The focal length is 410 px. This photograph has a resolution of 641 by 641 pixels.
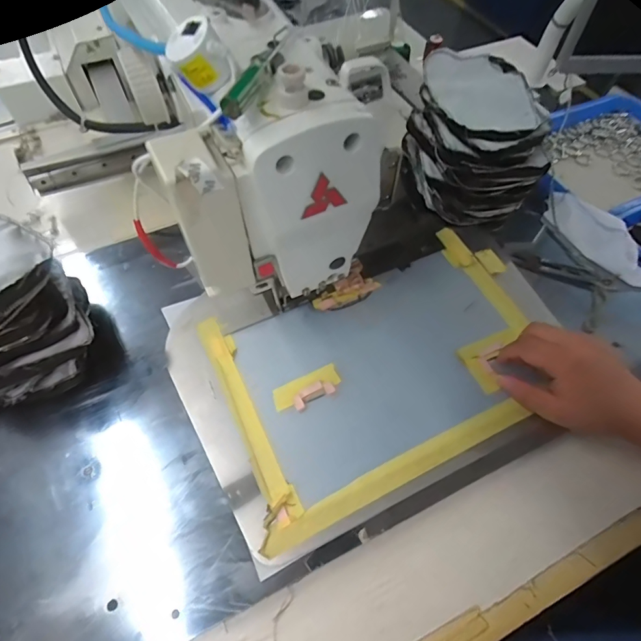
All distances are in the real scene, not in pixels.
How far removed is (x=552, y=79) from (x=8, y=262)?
89.8cm

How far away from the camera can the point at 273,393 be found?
17.20 inches

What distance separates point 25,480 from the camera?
15.47 inches

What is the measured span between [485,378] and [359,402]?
0.143 meters

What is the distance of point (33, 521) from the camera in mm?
375

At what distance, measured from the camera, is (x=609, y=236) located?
534 mm

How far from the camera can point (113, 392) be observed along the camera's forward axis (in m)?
0.458

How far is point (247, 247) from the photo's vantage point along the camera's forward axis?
1.066 feet

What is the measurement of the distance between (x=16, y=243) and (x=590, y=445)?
23.09 inches

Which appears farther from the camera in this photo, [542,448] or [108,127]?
[108,127]

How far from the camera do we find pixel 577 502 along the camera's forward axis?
1.356 feet

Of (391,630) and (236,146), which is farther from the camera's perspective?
(391,630)

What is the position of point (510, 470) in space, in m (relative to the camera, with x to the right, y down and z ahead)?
(0.193, 0.152, 0.416)

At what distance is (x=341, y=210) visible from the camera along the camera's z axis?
0.324m

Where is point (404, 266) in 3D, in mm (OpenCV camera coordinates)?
(109, -70, 533)

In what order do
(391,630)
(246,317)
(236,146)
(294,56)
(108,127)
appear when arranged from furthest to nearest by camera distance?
(108,127) > (246,317) > (391,630) > (294,56) > (236,146)

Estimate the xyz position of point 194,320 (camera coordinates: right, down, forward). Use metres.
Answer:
(-0.147, 0.000, 0.478)

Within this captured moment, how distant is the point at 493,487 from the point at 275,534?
0.218 meters

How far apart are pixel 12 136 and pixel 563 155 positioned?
89.8cm

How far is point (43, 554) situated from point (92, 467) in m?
0.078

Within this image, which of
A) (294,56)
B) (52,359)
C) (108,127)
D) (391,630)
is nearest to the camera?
(294,56)

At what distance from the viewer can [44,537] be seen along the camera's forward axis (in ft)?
1.206

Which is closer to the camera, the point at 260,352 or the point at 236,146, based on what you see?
the point at 236,146
